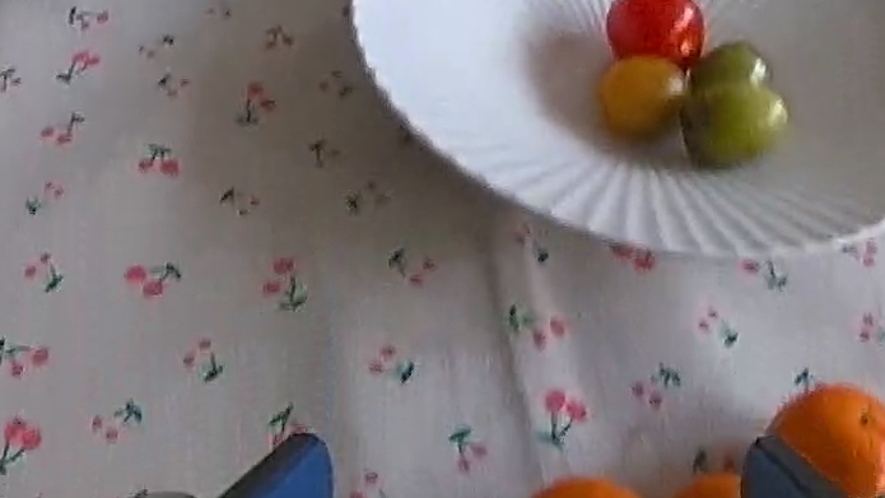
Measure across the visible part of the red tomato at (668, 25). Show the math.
Real span ≈ 3.6 cm
Edges: (606, 15), (706, 31)
Apparent span = √((706 - 606)² + (31 - 15)²) = 101 px
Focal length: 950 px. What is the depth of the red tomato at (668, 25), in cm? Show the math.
Distance from the camera = focal length · real span / apparent span = 950 · 3.6 / 101 = 33.9 cm
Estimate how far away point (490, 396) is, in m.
0.257
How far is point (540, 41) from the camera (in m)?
0.347
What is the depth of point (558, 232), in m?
0.300
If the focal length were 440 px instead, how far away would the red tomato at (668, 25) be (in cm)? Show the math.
Distance from the camera = focal length · real span / apparent span = 440 · 3.6 / 101 = 15.7 cm
